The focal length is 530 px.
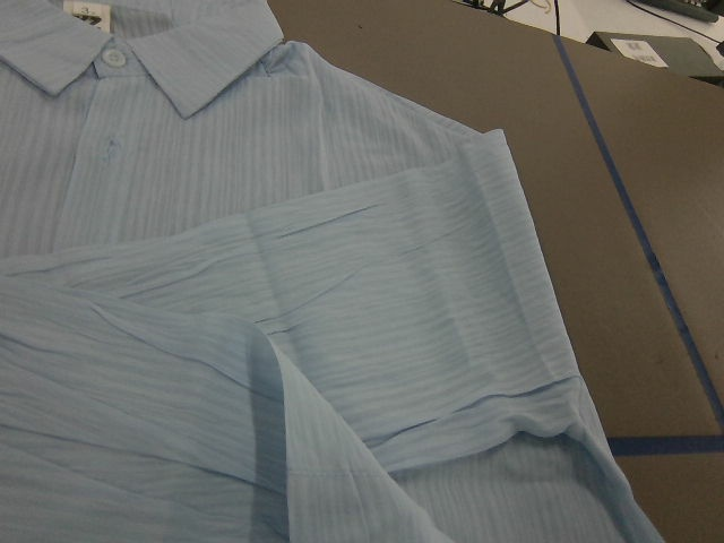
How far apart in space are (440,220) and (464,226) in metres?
0.016

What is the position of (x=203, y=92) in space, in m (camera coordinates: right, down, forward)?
(-0.094, -0.108, 0.311)

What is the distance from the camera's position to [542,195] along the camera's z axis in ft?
1.257

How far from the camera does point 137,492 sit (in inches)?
7.56

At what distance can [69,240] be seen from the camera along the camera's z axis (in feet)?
0.773

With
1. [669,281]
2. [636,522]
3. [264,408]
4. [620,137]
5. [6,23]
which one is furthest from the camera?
[620,137]

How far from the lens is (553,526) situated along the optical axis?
246 mm

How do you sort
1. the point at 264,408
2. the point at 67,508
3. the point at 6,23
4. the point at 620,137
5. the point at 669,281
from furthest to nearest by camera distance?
the point at 620,137, the point at 669,281, the point at 6,23, the point at 264,408, the point at 67,508

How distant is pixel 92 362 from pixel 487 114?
0.329 m

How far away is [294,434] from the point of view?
214 mm

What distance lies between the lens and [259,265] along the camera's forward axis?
264 millimetres

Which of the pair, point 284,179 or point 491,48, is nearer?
point 284,179

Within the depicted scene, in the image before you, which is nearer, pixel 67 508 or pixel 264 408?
pixel 67 508

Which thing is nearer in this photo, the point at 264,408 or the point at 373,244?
the point at 264,408

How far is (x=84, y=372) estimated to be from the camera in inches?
8.17

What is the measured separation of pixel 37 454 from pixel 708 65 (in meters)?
0.896

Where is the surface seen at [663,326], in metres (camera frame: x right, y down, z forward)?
(0.203, 0.035, 0.354)

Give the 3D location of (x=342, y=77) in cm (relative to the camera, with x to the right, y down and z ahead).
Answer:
(-1.4, -13.7, 36.5)

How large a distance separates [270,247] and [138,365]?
8.8 cm

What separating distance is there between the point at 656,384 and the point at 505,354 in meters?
0.115

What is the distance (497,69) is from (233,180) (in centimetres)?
27.9

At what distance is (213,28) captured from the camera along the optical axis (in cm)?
34.1

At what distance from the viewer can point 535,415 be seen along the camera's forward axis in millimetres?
264
